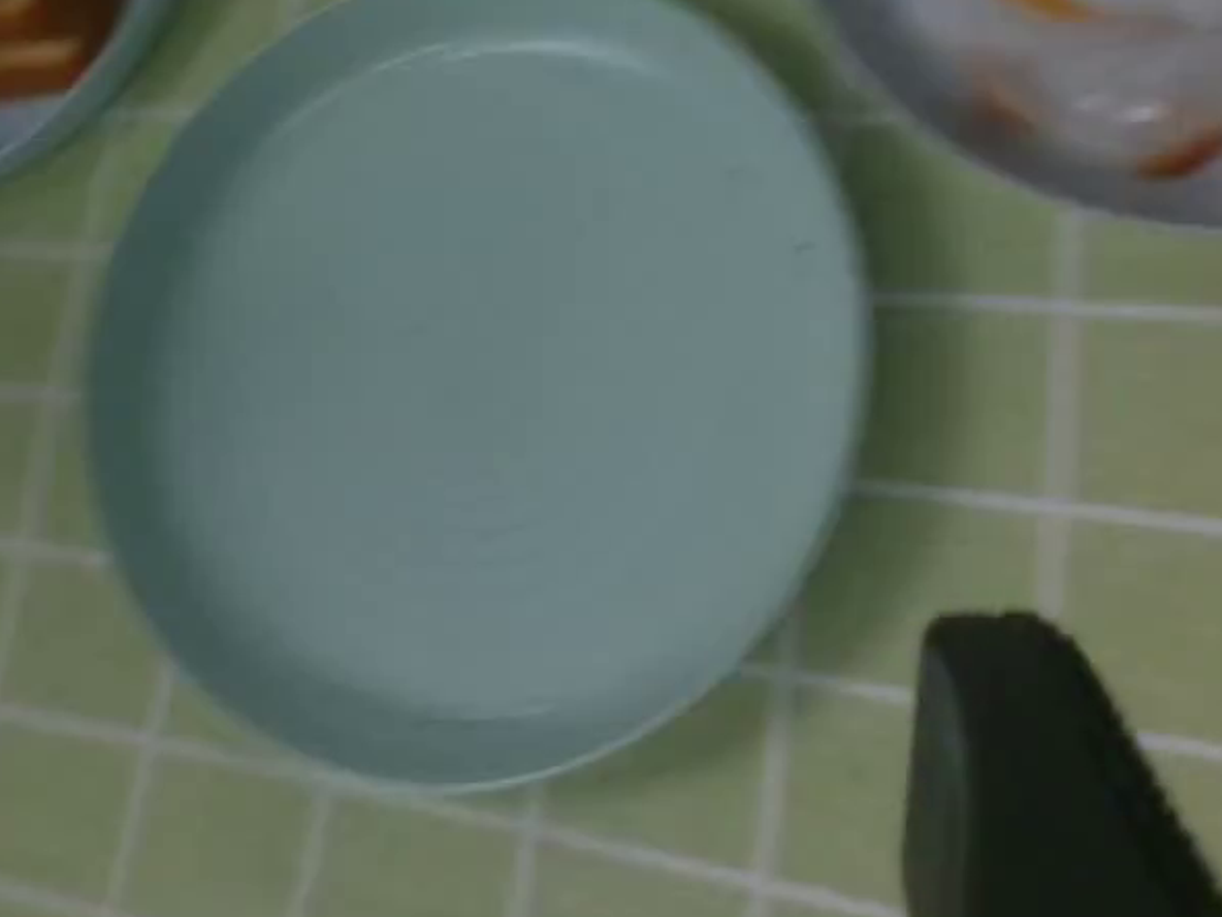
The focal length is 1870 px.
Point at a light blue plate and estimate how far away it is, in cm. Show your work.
Pixel: (479, 356)
Edges: (278, 736), (682, 9)
Size in pixels = √((682 − 278)² + (736 − 9)²) = 832 px
Actual size ≈ 17.7 cm
Distance = focal length × actual size ÷ size in pixels = 1870 × 17.7 ÷ 832 = 39.8 cm
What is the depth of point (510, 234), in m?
0.42
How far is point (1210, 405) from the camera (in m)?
0.34
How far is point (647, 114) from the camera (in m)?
0.41
